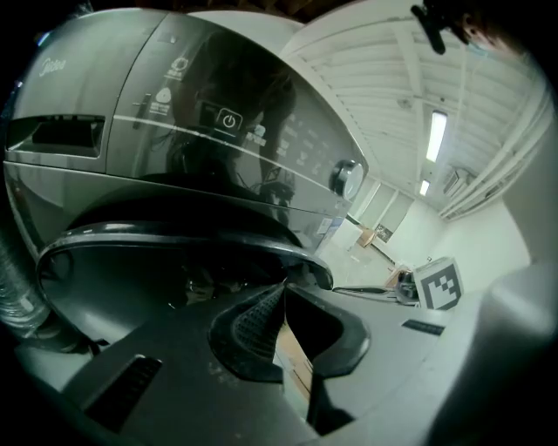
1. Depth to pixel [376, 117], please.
73.5 in
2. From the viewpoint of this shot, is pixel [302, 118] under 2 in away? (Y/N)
N
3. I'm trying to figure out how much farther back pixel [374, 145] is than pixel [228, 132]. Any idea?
111.0 in
